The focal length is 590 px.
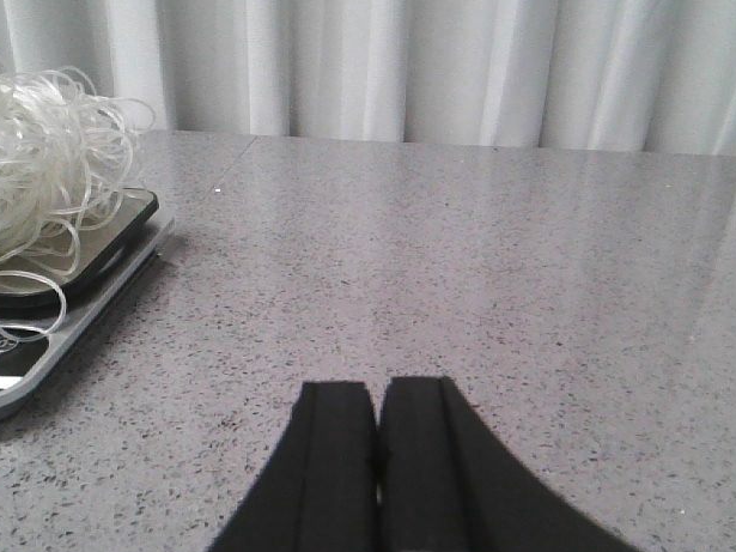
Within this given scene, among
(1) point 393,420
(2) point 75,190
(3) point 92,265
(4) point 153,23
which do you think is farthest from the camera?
(4) point 153,23

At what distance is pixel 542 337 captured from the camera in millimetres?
310

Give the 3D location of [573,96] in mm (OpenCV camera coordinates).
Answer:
(232, -203, 667)

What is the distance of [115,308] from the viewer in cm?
31.7

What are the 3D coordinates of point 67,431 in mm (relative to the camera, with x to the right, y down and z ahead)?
(-117, 61, 232)

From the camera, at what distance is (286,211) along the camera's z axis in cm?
46.2

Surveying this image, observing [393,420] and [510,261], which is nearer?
[393,420]

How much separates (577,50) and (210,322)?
530mm

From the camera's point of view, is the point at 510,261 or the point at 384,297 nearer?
the point at 384,297

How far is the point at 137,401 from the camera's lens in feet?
0.819

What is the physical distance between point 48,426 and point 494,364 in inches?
7.66

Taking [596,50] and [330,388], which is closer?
[330,388]

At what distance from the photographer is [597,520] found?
20.6cm

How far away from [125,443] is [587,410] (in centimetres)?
19.0

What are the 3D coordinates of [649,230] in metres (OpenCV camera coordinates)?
(0.216, -0.035, 0.457)

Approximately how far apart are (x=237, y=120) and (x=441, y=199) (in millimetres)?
315

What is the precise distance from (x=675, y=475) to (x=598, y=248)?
0.729ft

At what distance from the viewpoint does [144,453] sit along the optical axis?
22.4cm

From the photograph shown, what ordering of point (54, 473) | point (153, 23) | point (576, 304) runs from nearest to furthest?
point (54, 473) < point (576, 304) < point (153, 23)

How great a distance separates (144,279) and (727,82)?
637 millimetres

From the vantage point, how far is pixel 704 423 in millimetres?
254

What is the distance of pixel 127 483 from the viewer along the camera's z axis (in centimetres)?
21.1

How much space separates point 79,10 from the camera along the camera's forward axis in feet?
2.131
